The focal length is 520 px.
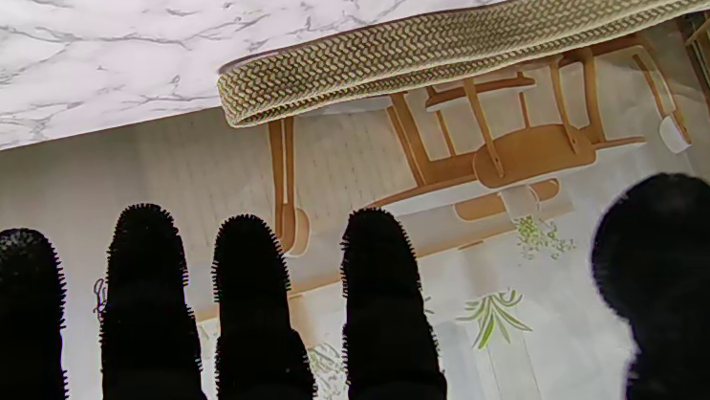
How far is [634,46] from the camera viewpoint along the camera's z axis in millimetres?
739

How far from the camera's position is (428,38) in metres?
0.345

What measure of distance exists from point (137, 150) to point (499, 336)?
0.415 m

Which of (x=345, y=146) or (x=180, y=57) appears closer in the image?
(x=180, y=57)

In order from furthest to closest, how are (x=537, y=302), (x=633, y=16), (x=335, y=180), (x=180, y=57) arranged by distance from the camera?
(x=537, y=302) → (x=335, y=180) → (x=633, y=16) → (x=180, y=57)

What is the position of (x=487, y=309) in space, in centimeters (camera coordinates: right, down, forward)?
(13.5, 11.3, 58.2)

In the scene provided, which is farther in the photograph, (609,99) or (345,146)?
(609,99)

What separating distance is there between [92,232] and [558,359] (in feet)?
1.633

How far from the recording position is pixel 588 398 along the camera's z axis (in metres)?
0.612

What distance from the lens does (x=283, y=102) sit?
32.9 cm

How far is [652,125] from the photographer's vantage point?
0.730 metres

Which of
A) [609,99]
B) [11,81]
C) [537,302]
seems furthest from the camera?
[609,99]

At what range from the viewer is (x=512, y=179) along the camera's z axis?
630mm

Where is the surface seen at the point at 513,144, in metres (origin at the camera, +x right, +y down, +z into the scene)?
(0.180, -0.065, 0.641)

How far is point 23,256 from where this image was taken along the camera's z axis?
95 mm

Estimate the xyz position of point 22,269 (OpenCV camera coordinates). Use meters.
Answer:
(-0.065, 0.014, 0.094)

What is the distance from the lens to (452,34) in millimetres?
351

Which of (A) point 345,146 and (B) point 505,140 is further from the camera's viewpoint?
(B) point 505,140

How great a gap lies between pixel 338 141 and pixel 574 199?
0.977 ft

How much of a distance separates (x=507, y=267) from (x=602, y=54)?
320mm

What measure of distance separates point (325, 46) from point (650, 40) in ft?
1.982

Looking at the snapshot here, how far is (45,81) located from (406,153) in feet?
1.287

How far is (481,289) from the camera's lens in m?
0.583
